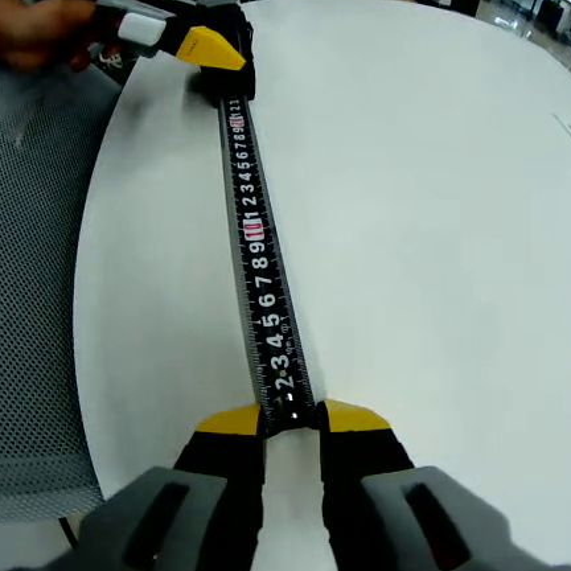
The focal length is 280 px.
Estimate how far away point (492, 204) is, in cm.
16.5
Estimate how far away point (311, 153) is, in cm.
18.1
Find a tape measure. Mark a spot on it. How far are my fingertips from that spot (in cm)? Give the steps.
Where the fingertips would meet: at (304, 400), depth ~ 12.5 cm
Tape measure: at (271, 335), depth ~ 12.7 cm
Forward = object depth - fingertip depth = 12.7 - 12.5 = 0.2 cm
Right of the fingertips ~ -1.5 cm
Down from the fingertips ~ -3.3 cm
Distance = sqrt(forward**2 + right**2 + down**2) = sqrt(0.2**2 + (-1.5)**2 + (-3.3)**2) = 3.6 cm
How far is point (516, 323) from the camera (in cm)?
13.5
